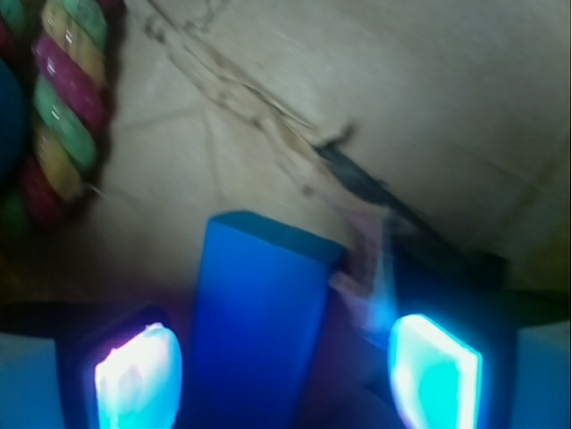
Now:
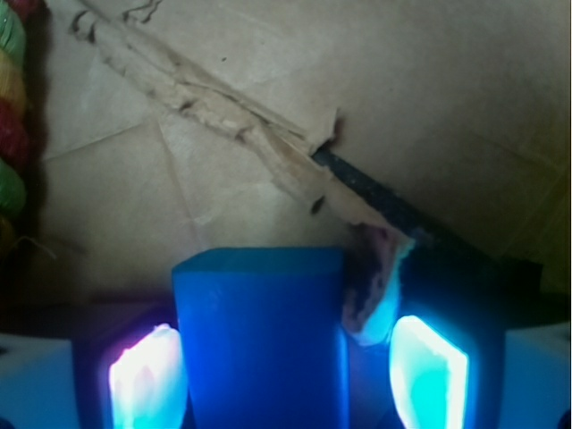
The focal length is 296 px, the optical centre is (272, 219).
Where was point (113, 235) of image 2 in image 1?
[158, 193]
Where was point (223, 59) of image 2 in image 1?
[259, 65]
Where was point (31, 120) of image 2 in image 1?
[105, 95]
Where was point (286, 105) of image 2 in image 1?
[303, 106]
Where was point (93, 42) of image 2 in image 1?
[161, 42]
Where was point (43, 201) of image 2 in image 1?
[106, 160]
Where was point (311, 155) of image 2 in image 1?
[316, 148]
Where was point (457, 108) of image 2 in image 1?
[438, 121]
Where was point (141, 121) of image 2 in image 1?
[191, 106]
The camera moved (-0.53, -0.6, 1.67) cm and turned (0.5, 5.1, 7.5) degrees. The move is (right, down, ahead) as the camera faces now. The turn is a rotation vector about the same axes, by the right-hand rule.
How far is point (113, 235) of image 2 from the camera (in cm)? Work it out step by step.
In image 1: (158, 193)
Lens distortion: small
Without the rotation = (158, 193) rotated by (-0.5, -5.1, -7.5) degrees = (124, 212)
Parallax in y = 212 − 235 = -23 px
Pixels from centre = 212 − 219 = -7 px
Depth = (focal length × move down − pixels from centre × move ahead) / parallax = (296 × (-0.6) − (-7) × 1.67) / (-23) = (-177.6 − (-11.69)) / (-23) = -165.91 / (-23) = 7.2 cm
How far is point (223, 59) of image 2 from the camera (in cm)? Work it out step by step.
In image 1: (259, 65)
Lens distortion: small
Without the rotation = (259, 65) rotated by (-0.5, -5.1, -7.5) degrees = (213, 71)
Parallax in y = 71 − 59 = 12 px
Pixels from centre = 71 − 219 = -148 px
Depth = (focal length × move down − pixels from centre × move ahead) / parallax = (296 × (-0.6) − (-148) × 1.67) / 12 = (-177.6 − (-247.16)) / 12 = 69.56 / 12 = 5.8 cm
